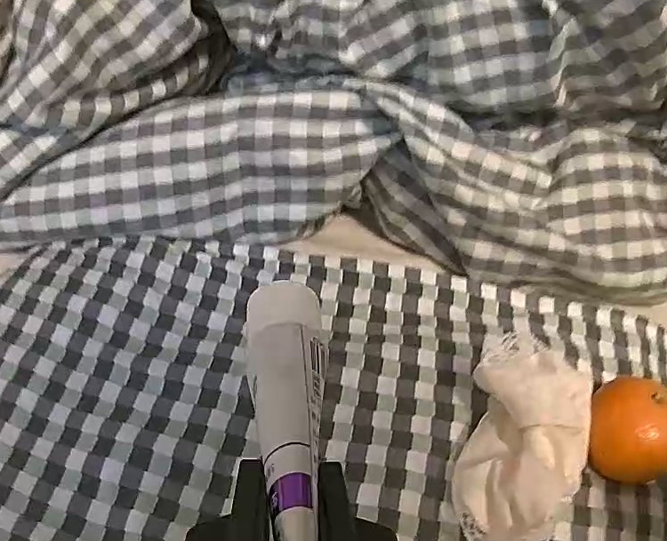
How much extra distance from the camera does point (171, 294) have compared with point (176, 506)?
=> 8.6 cm
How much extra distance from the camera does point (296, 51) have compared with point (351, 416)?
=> 6.2 cm
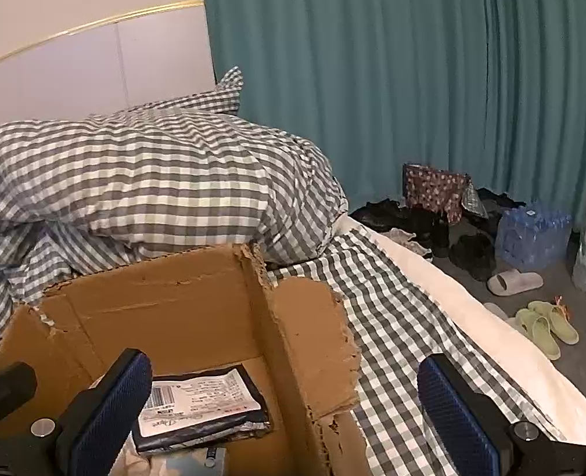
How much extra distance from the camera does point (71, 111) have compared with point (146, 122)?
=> 68.5 cm
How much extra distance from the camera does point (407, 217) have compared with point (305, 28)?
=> 43.0 cm
